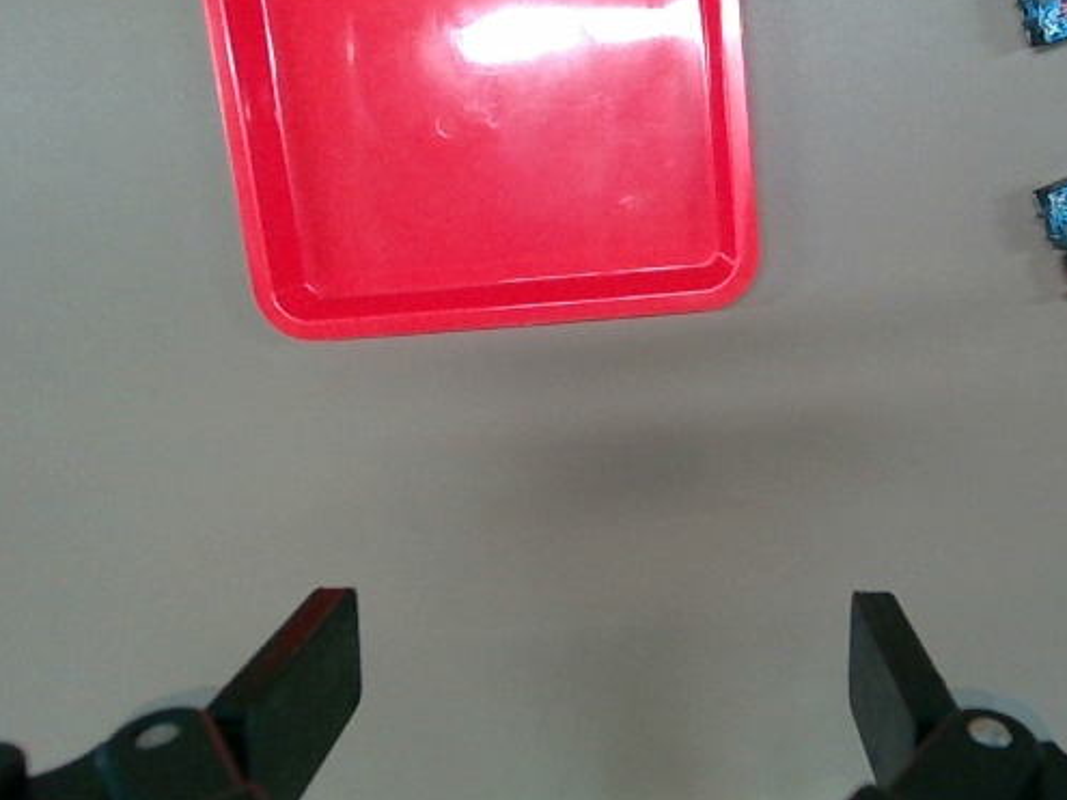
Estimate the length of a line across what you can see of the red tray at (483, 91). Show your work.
Actual size ~ 33.1 cm
Edge pixels: (227, 135), (744, 88)
Size in the image = sqrt((744 - 227)**2 + (135 - 88)**2) = 519 px
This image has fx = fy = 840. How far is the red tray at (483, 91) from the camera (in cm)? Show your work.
Depth = focal length * actual size / size in the image = 840 * 33.1 / 519 = 53.6 cm
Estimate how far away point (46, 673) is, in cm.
62.9
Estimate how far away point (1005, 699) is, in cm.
60.7
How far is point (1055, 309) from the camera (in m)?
0.56
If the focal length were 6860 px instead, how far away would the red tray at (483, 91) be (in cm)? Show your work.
Depth = focal length * actual size / size in the image = 6860 * 33.1 / 519 = 437.5 cm
